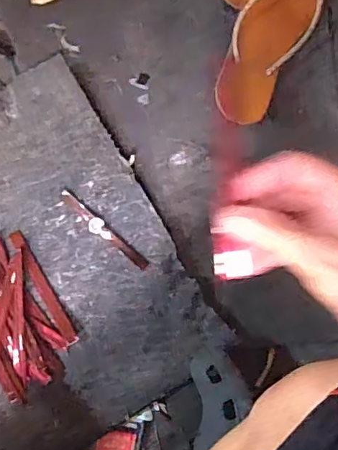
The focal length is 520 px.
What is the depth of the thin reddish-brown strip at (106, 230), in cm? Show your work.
Endpoints: (61, 194), (146, 269)
True size ≈ 12.7 cm
Size in the image = √((146 − 61)² + (269 − 194)²) = 113 px
Depth = focal length × true size ÷ size in the image = 520 × 12.7 ÷ 113 = 58.4 cm
